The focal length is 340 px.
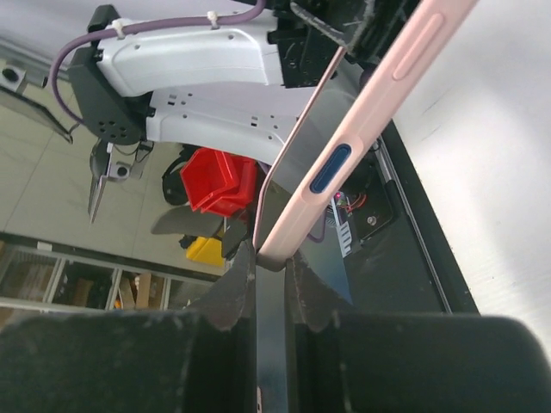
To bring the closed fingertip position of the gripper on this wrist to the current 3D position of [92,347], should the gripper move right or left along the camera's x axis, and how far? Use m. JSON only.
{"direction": "left", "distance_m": 0.016}

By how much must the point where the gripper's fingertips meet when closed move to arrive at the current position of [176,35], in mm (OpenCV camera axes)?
(-90, -179, 158)

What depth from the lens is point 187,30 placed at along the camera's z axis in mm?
308

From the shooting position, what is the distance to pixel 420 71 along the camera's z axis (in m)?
0.091

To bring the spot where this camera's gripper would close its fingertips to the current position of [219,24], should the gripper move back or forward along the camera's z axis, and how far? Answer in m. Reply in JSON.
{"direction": "forward", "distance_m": 0.152}

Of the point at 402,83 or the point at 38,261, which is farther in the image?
the point at 38,261

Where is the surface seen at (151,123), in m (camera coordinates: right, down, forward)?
(-0.149, -0.104, 0.398)

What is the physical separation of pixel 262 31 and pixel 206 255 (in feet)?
8.730

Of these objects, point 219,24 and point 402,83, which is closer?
point 402,83

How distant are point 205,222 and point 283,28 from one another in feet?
6.483

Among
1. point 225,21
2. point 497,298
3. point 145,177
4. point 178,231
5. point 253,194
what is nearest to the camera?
point 225,21

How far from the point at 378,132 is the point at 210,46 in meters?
0.257

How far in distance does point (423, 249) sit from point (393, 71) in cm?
37.1

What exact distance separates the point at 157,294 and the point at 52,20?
2.424 m

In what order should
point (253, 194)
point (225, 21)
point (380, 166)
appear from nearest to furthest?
point (225, 21) → point (380, 166) → point (253, 194)

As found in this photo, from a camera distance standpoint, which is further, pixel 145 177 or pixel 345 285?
pixel 145 177

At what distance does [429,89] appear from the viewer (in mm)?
483

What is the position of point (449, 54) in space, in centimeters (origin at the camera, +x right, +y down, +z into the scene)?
(24.4, -22.0, 46.9)

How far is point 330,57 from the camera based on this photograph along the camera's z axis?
0.958 ft

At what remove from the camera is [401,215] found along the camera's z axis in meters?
0.461

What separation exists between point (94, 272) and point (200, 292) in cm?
87.8

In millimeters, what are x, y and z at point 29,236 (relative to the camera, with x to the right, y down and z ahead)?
(-1710, 176, 2304)

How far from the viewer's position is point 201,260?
2883 mm

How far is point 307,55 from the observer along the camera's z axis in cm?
29.5

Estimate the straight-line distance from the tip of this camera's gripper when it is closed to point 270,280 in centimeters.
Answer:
57.9

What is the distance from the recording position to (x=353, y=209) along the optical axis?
21.17 inches

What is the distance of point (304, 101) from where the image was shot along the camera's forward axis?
0.789 m
